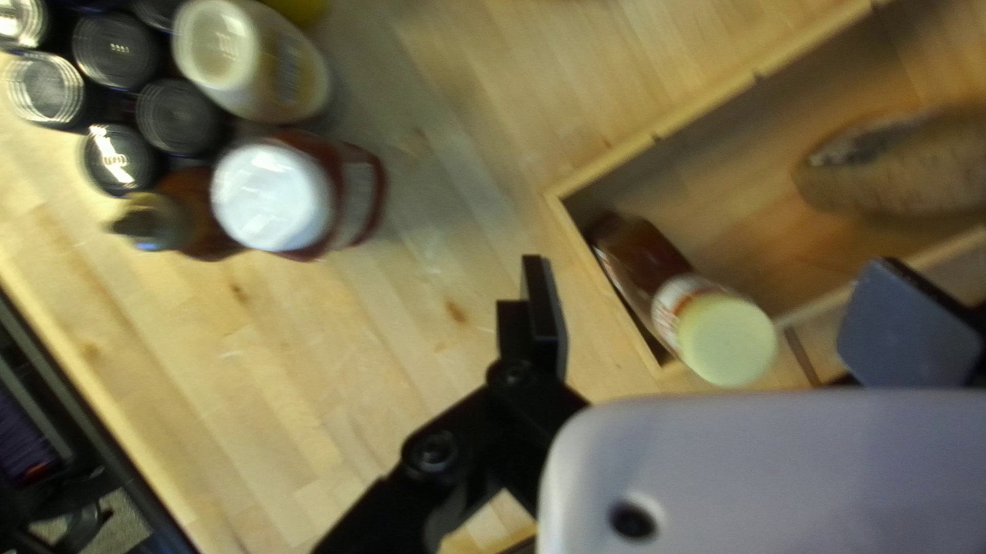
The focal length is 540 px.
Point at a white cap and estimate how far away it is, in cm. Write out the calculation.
Location: (275, 200)
Endpoints: (212, 184), (334, 208)
Size in pixels = sqrt((334 - 212)**2 + (208 - 184)**2) = 124 px
Actual size ~ 5.9 cm
Distance = focal length * actual size / size in pixels = 540 * 5.9 / 124 = 25.7 cm
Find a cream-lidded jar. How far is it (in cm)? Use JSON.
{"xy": [248, 58], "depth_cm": 26.7}
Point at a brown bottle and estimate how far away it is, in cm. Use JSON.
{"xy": [166, 220], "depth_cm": 26.5}
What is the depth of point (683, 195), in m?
0.40
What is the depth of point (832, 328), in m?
0.42
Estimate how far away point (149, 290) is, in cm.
43.1
